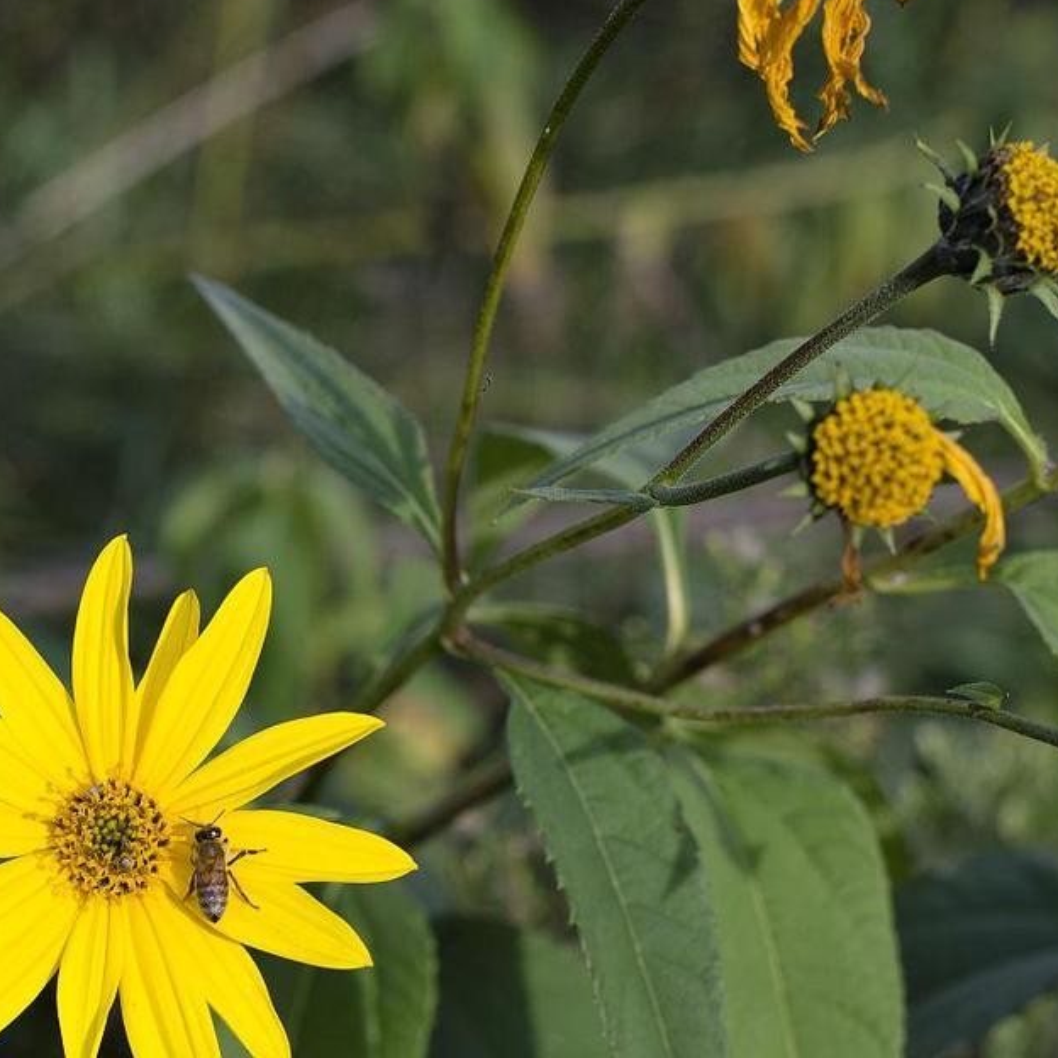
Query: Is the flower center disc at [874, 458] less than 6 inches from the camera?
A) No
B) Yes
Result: A
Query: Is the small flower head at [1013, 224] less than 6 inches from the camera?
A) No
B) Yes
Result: A
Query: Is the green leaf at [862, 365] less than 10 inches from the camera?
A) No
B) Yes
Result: A
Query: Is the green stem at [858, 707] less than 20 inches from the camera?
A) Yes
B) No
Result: A
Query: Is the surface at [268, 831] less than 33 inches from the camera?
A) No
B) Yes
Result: B
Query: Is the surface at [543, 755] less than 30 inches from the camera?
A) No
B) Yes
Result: B
